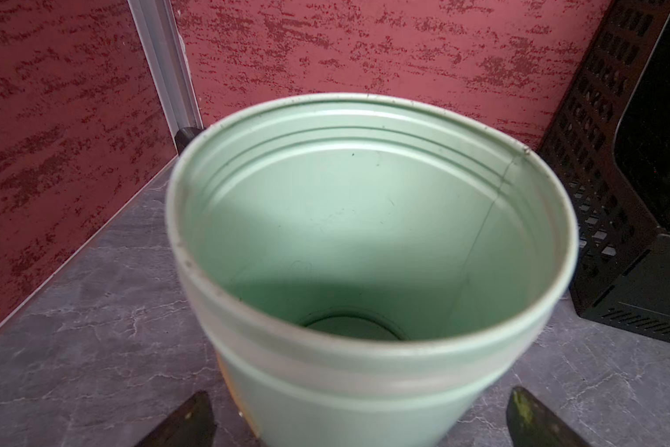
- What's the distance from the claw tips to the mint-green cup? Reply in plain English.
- About 8.1cm from the mint-green cup.
